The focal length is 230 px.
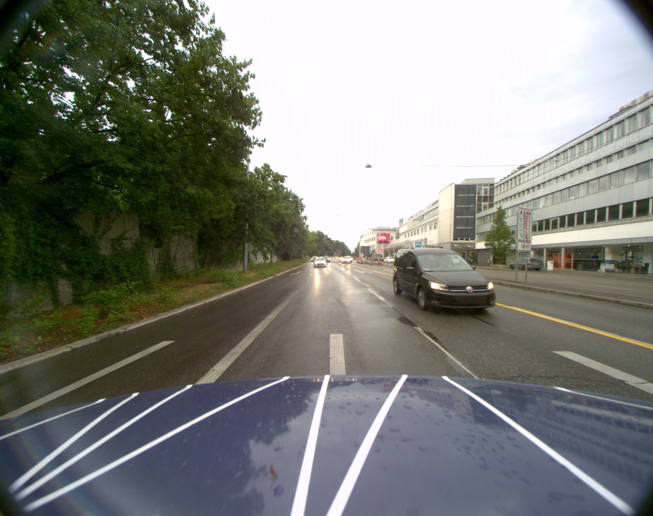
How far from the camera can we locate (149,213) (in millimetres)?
11603

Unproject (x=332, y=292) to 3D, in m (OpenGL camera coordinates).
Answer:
(0.23, -1.47, -10.66)

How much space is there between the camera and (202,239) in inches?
672

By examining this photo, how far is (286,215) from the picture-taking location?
2860 cm

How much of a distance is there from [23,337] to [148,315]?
2344 millimetres

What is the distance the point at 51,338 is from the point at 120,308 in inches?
53.5

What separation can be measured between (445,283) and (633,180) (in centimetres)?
3229

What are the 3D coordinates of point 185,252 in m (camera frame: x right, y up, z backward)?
(-8.28, 0.48, -13.30)

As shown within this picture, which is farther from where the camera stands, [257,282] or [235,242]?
[235,242]

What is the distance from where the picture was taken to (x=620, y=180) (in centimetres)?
2356

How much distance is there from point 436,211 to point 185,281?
217 ft

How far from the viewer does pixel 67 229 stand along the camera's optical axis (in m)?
7.36

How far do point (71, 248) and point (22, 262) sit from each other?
1.54m

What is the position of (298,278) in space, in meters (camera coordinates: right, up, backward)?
(-2.29, -1.41, -17.97)

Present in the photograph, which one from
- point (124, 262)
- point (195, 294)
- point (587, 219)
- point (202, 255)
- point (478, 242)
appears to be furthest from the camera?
point (478, 242)

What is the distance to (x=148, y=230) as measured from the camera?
34.4 feet

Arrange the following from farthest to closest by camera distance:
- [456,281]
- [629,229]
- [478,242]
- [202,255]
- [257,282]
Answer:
[478,242] → [629,229] → [202,255] → [257,282] → [456,281]

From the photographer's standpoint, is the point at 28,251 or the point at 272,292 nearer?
the point at 28,251

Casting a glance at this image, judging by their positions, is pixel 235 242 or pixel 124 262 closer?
pixel 124 262

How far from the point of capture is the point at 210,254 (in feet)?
58.5

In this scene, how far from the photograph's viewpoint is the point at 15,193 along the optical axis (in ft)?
20.5

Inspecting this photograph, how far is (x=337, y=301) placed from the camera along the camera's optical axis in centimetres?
847

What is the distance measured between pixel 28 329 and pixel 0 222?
2477mm
